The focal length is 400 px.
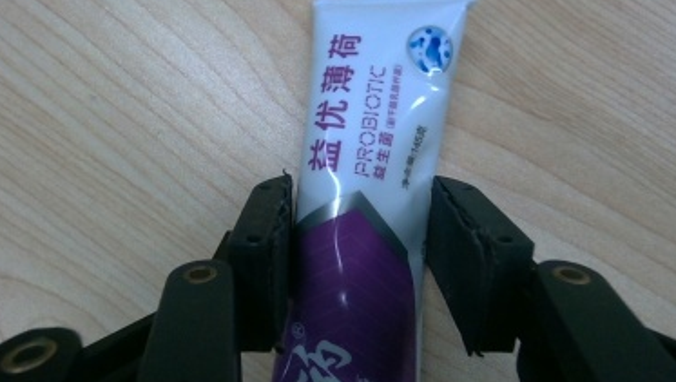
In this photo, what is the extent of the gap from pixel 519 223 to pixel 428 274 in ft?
0.113

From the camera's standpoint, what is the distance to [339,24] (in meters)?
0.105

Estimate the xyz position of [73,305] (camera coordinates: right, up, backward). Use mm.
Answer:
(-74, -32, -108)

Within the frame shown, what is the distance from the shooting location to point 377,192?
9.2 cm

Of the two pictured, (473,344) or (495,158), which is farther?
(495,158)

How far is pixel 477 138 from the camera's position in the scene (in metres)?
0.117

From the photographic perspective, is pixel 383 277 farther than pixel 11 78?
No

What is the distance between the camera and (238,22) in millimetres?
120

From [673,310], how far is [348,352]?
0.328 feet

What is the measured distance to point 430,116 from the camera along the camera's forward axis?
3.95 inches

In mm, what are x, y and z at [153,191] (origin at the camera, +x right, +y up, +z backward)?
(-54, 0, -113)

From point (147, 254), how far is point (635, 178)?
0.143 meters

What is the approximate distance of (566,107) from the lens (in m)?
0.119

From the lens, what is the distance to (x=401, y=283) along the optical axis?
3.15 inches

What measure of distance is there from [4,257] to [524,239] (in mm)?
134

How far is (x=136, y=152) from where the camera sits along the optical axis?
0.375 ft

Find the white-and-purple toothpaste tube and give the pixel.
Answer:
(372, 191)

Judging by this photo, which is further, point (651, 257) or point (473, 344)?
point (651, 257)
